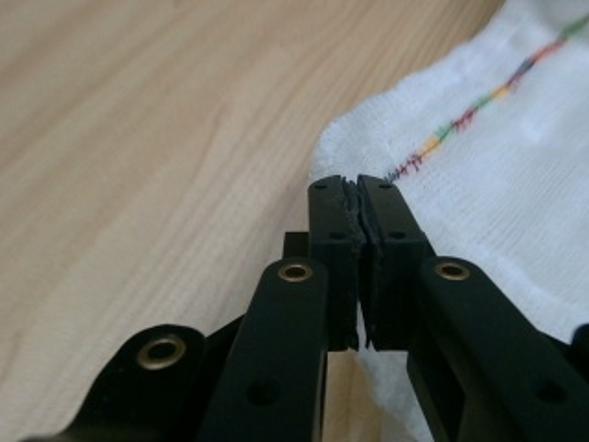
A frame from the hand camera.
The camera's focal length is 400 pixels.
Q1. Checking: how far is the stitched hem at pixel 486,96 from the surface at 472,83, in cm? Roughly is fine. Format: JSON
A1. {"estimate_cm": 1}

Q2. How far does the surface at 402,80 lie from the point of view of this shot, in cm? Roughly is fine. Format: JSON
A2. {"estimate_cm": 17}

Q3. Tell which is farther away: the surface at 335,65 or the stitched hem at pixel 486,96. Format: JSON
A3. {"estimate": "surface at 335,65"}

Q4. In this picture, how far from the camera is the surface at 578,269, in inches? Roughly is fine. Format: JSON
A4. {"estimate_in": 5}

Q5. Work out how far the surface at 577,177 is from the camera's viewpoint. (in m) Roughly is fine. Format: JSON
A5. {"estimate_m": 0.13}

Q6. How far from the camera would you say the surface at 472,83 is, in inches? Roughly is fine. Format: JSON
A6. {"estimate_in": 6}

